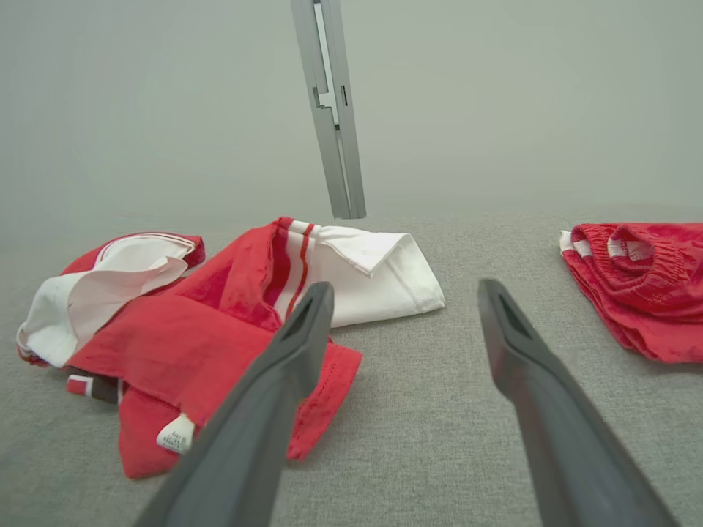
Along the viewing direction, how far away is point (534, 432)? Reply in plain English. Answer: 0.068 m.
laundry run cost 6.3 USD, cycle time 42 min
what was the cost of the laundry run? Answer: The laundry run cost 6.3 USD.
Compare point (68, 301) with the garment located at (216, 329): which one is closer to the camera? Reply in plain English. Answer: It looks like the garment located at (216, 329) is nearer.
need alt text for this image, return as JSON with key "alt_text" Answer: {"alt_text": "Gripper view of a crumpled red and white cloth item on the left and a red folded bundle on the right, on a grey surface"}
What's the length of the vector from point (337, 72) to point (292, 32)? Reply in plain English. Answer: Approximately 0.099 m.
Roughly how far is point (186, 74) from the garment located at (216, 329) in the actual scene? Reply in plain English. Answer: That's roughly 0.662 m.
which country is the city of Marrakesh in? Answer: Marrakesh is in Morocco.
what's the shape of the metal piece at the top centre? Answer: long, narrow and straight
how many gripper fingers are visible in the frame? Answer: Two gripper fingers are visible.
